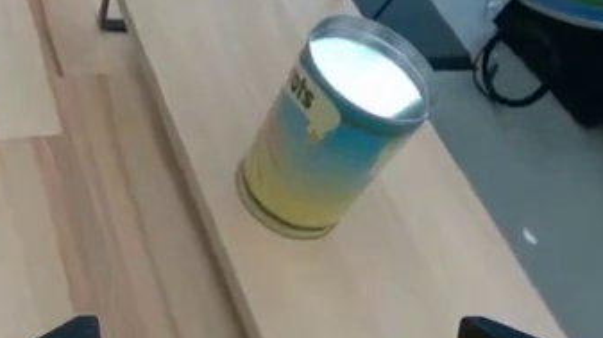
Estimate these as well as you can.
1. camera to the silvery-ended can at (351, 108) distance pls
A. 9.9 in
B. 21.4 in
A
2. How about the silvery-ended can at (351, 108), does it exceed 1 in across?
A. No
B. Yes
B
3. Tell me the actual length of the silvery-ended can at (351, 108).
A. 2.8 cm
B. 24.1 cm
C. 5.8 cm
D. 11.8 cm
D
